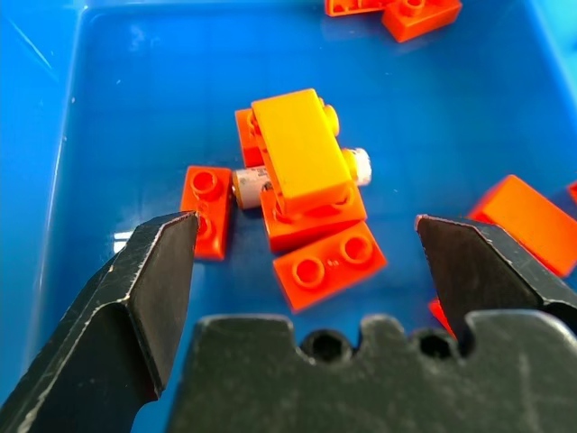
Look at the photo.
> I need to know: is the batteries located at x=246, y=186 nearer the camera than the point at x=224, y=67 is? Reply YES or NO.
YES
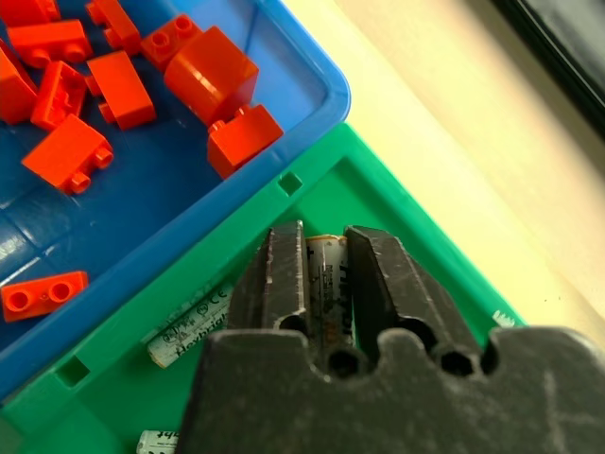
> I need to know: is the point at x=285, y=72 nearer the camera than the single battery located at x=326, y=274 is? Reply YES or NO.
NO
